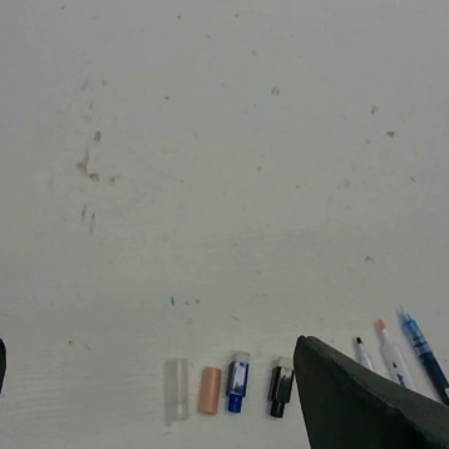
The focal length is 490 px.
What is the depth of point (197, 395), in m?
0.33
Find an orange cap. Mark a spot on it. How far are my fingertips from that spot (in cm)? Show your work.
Where the fingertips would meet: at (156, 346), depth ≈ 14.8 cm
Orange cap: at (210, 378), depth ≈ 33.2 cm
Ahead = object depth - fingertip depth = 33.2 - 14.8 = 18.4 cm
Right of the fingertips ≈ 2.6 cm
Down from the fingertips ≈ 5.2 cm
Straight-line distance = √(ahead² + right² + down²) = √(18.4² + 2.6² + 5.2²) = 19.3 cm
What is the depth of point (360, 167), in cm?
41.1
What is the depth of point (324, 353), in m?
0.13
